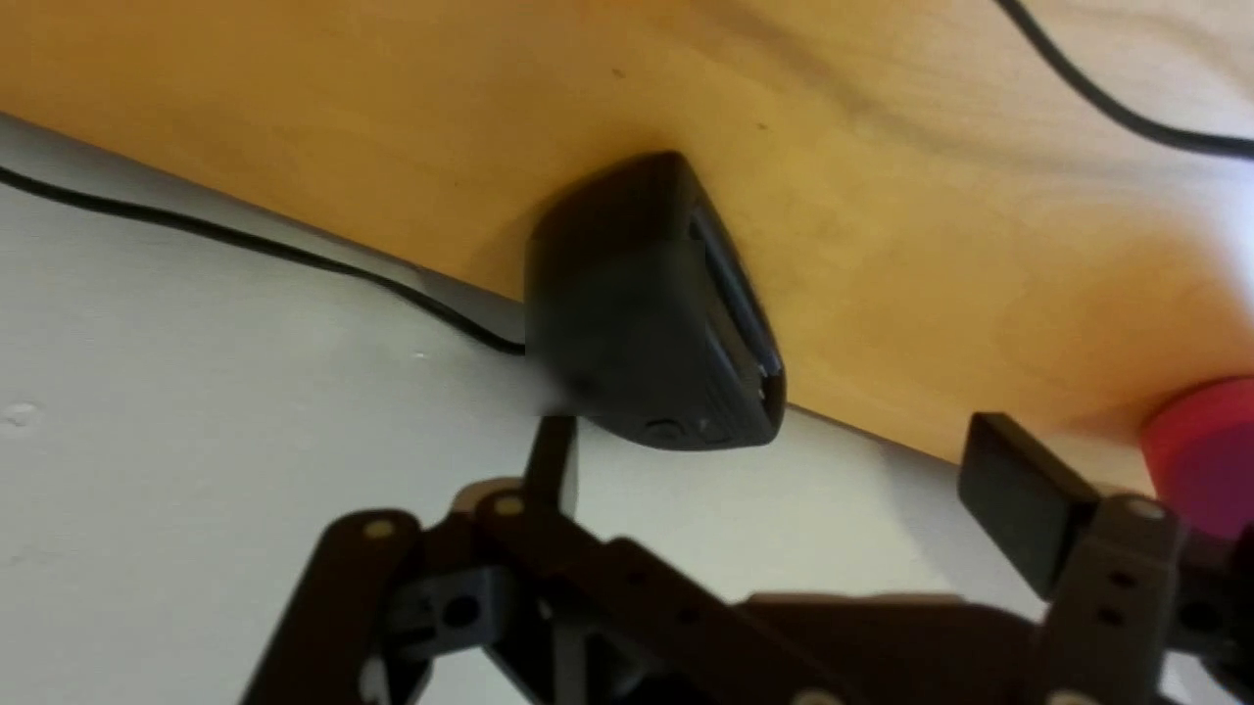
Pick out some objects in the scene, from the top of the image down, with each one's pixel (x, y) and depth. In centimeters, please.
black cable: [1151, 130]; 15.3 cm
black plastic device: [642, 305]; 18.7 cm
red round object: [1198, 449]; 25.5 cm

